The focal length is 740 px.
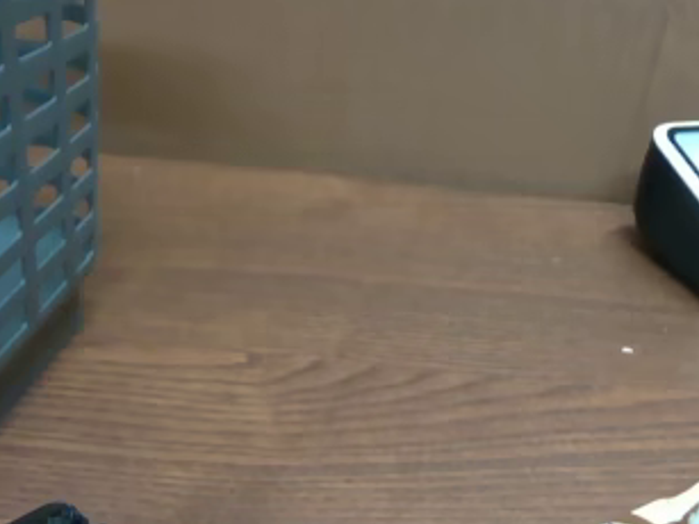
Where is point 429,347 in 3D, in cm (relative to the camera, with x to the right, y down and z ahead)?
(4.6, 4.9, 41.8)

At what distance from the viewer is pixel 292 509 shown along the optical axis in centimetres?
31.3

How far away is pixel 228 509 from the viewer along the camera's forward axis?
31.2cm

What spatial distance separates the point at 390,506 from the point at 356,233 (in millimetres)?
257

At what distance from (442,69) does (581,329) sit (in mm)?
249

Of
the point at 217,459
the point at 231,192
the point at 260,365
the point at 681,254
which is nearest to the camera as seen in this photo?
the point at 217,459

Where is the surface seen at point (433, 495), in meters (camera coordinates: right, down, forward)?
(0.037, 0.103, 0.320)

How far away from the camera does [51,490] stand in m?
0.320

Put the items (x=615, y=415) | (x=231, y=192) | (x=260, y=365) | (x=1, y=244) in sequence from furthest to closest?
(x=231, y=192)
(x=260, y=365)
(x=615, y=415)
(x=1, y=244)

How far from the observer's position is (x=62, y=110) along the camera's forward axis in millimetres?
342

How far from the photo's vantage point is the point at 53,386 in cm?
38.0

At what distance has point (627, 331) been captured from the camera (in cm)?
43.8

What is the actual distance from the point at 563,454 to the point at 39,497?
0.229 m

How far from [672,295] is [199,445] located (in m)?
0.323

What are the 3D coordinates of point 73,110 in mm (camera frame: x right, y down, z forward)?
(-123, -68, 357)

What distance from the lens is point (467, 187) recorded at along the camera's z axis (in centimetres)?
61.9

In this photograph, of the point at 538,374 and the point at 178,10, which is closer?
the point at 538,374

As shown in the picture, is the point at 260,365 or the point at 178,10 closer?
the point at 260,365

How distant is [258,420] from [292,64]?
0.332 metres

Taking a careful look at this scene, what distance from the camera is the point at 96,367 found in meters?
0.393

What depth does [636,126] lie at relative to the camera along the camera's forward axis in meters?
0.576

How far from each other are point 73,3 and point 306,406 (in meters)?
0.210
